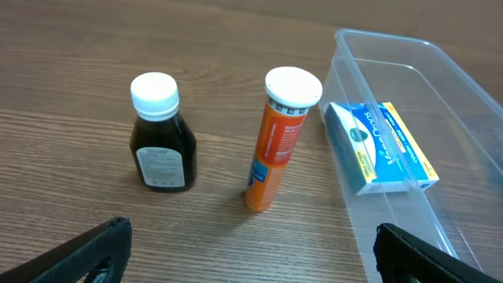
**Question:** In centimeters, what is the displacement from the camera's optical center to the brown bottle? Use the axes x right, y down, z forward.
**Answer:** -6.5, -0.2, 18.6

